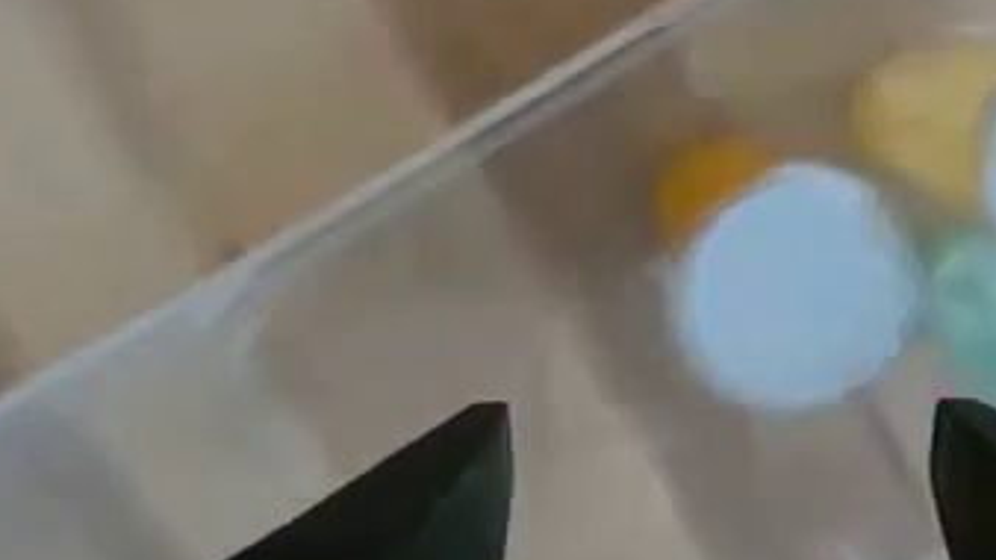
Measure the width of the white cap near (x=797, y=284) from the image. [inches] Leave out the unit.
1.1
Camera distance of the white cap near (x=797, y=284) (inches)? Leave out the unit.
4.3
